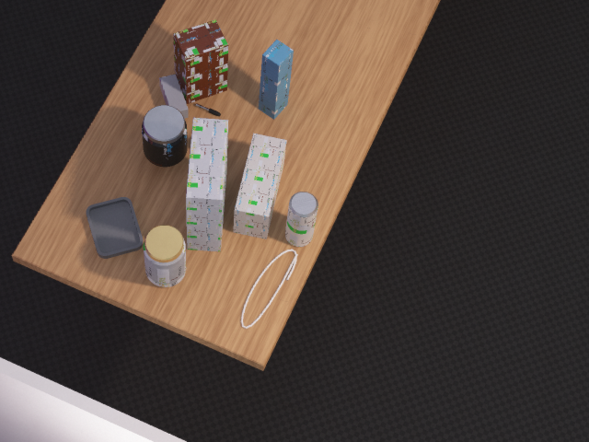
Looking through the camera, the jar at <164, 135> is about 7.8 ft away.
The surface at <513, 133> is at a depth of 10.7 ft.
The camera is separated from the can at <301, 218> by 7.6 ft.
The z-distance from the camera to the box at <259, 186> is 7.7 ft.
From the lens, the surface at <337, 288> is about 10.0 ft away.
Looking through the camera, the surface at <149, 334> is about 9.7 ft away.
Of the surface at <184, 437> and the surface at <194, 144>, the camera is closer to the surface at <194, 144>.
